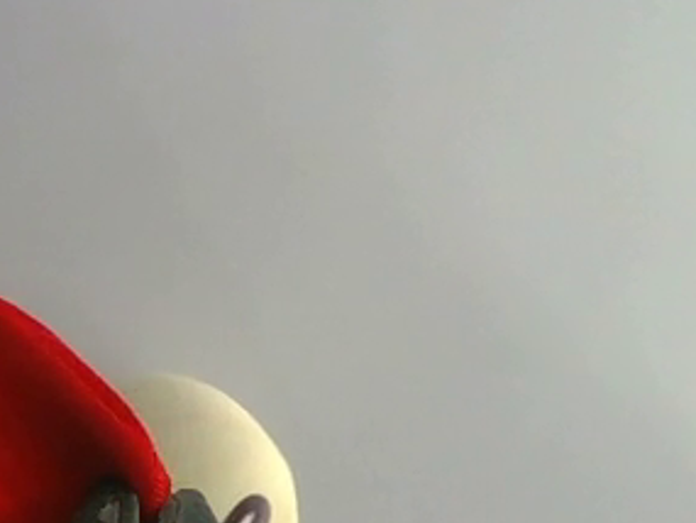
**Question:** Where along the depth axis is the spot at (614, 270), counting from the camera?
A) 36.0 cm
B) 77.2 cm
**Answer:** B

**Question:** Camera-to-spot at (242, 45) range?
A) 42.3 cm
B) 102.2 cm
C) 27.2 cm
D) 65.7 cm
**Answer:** D

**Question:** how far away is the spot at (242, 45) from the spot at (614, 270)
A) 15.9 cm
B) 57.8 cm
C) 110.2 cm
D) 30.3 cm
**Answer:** D

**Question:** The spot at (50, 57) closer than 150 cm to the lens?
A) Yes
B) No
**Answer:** A

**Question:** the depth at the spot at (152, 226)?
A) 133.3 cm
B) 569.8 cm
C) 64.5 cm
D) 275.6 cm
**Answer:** C

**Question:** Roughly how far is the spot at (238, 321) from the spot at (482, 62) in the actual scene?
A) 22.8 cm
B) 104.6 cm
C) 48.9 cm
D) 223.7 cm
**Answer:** A

